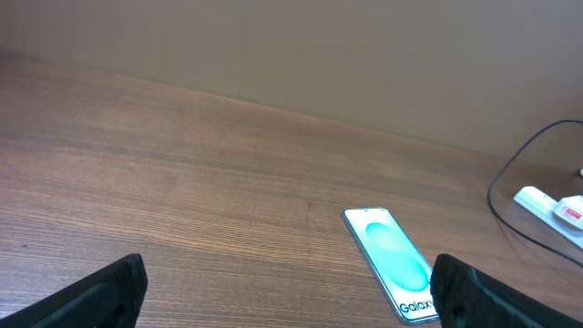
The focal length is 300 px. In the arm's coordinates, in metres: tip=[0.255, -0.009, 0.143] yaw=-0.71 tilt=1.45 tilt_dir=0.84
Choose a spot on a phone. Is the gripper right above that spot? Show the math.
Phone: pixel (397, 263)
Spot straight below the gripper: below the picture
Error right in the picture: about 0.155 m
Error up in the picture: about 0.148 m
Picture right, in the arm's axes = (cos(yaw), sin(yaw)) = (cos(-0.71), sin(-0.71)) = (0.758, -0.652)
Picture up, in the arm's axes = (-sin(yaw), cos(yaw)) = (0.652, 0.758)
Move = error right * picture right + error up * picture up = 0.155 * (0.758, -0.652) + 0.148 * (0.652, 0.758) = (0.214, 0.011) m
New position = tip + move = (0.255, -0.009) + (0.214, 0.011) = (0.469, 0.002) m
Distance to move = sqrt(0.214^2 + 0.011^2) = 0.214 m
Lined up (within 0.02 m)? 0.214 >= 0.02, so no
